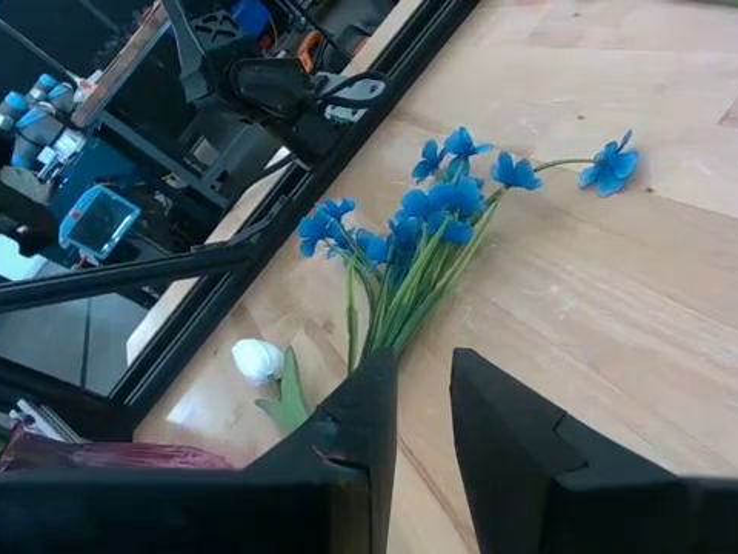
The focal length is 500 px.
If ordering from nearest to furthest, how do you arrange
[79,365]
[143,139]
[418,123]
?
[418,123], [143,139], [79,365]

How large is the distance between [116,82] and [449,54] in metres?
2.178

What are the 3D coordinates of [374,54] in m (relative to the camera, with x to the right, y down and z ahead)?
(0.007, -0.263, 0.588)

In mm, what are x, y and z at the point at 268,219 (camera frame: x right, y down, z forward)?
(-101, -58, 503)

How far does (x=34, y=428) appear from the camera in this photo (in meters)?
0.443

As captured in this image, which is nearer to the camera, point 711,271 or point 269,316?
point 711,271

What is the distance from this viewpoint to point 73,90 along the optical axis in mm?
2373

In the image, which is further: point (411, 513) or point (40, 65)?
point (40, 65)

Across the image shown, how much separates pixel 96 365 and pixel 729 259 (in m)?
3.210

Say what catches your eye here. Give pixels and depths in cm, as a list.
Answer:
- white bud (257, 362): 37.3 cm

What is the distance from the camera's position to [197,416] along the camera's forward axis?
44.6cm

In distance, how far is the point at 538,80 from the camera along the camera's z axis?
36.6 cm

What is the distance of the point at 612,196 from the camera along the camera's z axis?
0.271m

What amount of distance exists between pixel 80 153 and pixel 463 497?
241.0cm

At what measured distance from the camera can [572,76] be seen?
344mm

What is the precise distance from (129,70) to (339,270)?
2.225 meters

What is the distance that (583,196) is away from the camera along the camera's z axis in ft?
0.934

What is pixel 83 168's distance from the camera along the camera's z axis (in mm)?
2169
